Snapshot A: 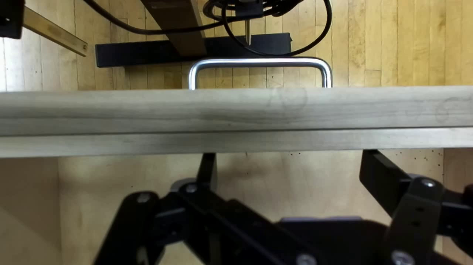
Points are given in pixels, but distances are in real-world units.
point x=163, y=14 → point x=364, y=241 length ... 0.510 meters
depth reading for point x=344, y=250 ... 0.080 meters
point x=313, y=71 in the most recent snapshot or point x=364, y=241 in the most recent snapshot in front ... point x=364, y=241 in the most recent snapshot
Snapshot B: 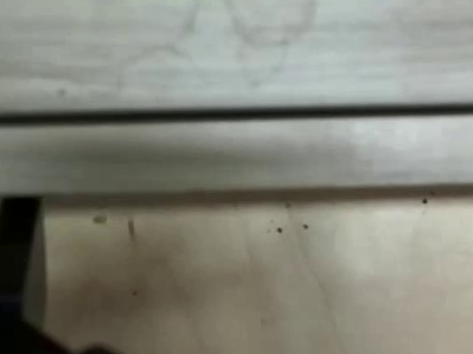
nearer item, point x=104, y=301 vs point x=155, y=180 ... point x=155, y=180
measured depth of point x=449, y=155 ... 0.150 meters
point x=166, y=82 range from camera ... 0.126 meters
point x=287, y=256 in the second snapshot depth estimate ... 0.240 meters
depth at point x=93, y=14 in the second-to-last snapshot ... 0.904 meters
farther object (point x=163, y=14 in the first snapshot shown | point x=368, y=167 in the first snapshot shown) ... point x=163, y=14 in the first snapshot shown
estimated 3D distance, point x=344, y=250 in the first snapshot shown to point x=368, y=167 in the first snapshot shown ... 0.084 meters
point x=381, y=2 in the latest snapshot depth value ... 0.131 meters
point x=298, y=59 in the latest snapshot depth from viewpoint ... 0.129 meters
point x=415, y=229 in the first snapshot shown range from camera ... 0.079 meters
